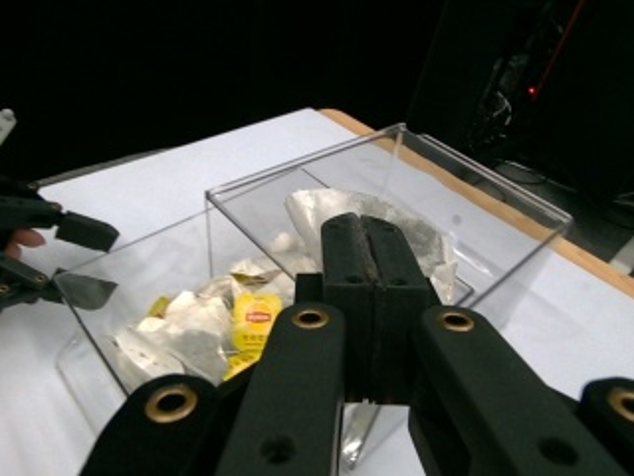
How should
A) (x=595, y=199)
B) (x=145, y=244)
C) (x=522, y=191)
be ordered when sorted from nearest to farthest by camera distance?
(x=145, y=244) → (x=522, y=191) → (x=595, y=199)

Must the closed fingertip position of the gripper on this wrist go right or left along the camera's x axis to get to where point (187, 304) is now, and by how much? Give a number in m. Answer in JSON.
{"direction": "left", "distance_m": 0.089}

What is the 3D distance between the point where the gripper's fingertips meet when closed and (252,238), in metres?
0.13

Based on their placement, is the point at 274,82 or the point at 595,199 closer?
the point at 274,82

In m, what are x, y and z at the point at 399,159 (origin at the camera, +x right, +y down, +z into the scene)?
(0.072, -0.069, 0.378)

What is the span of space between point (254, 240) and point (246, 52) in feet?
3.96

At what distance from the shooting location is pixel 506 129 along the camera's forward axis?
1801 millimetres

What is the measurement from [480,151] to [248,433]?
188.9 cm

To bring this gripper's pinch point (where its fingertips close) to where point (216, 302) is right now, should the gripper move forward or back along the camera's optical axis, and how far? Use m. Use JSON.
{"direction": "forward", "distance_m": 0.156}

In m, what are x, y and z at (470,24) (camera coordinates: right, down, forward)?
(0.477, -0.661, 1.323)

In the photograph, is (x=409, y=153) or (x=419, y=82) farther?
(x=419, y=82)

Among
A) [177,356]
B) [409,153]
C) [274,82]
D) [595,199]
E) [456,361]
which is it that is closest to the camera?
[456,361]

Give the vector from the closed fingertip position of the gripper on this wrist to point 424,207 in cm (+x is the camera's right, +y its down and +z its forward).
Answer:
(8.5, -3.4, 26.6)

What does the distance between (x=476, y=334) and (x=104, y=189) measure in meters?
0.44

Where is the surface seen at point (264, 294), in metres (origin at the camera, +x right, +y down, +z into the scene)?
(-0.032, 0.034, 0.261)

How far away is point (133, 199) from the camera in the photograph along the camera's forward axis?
1.385ft

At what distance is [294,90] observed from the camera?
1444mm

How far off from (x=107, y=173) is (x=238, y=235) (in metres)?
0.25

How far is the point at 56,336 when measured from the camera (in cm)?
30.2

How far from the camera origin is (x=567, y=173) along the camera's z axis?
5.447 ft

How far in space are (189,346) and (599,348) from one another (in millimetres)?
323

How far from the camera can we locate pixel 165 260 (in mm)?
262

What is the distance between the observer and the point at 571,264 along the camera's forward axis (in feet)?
1.38

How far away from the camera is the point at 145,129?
1.23 metres

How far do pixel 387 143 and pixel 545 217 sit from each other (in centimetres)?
13.5

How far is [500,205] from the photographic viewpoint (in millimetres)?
323

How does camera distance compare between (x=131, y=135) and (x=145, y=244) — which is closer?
(x=145, y=244)
